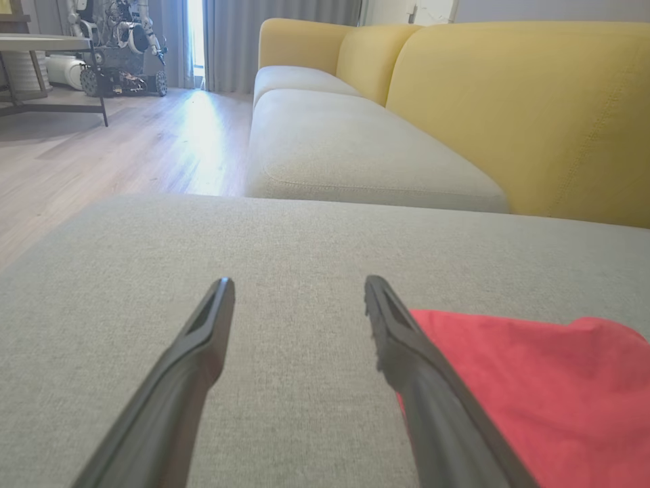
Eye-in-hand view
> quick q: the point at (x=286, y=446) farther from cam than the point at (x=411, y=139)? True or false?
False
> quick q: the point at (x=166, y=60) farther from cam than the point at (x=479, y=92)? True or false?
True
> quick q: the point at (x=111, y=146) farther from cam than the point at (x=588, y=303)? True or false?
True
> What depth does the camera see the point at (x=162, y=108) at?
252.2 cm
